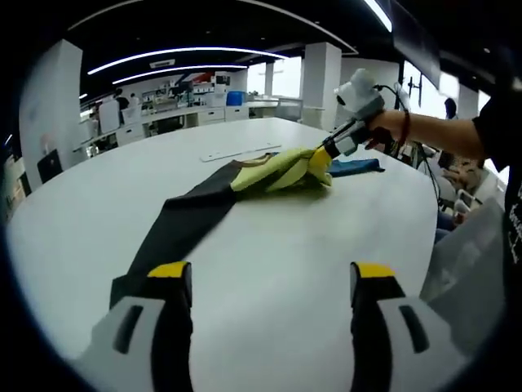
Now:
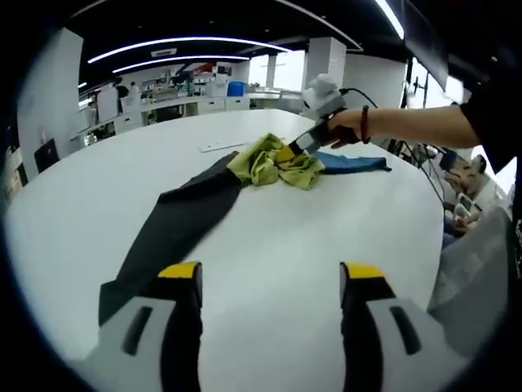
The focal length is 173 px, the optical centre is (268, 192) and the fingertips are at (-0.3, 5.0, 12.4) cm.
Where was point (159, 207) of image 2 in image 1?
[165, 212]
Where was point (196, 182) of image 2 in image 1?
[200, 190]
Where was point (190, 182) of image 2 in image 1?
[194, 190]
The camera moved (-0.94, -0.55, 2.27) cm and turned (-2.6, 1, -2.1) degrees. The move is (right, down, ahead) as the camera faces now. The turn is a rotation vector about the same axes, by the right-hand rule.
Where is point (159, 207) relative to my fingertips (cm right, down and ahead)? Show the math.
In image 1: (165, 212)
Lens distortion: too large to triangulate
Depth: about 24.4 cm
Right of the camera: about -18.1 cm
Down from the camera: about 2.5 cm
Offset = (right, down, depth) - fingertips = (-18.1, 2.5, 24.4) - (-0.3, 5.0, 12.4) = (-17.8, -2.5, 12.0) cm
Is that point where the fingertips would close? no
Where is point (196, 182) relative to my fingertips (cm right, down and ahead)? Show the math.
In image 1: (200, 190)
Lens distortion: small
Without the rotation = (200, 190) rotated by (2.6, -1, 2.1) degrees = (197, 180)
Parallax in y = 180 - 182 = -2 px, too small to triangulate
Depth: about 28.0 cm
Right of the camera: about -12.4 cm
Down from the camera: about -1.7 cm
Offset = (right, down, depth) - fingertips = (-12.4, -1.7, 28.0) - (-0.3, 5.0, 12.4) = (-12.1, -6.7, 15.6) cm
Is that point where the fingertips would close? no
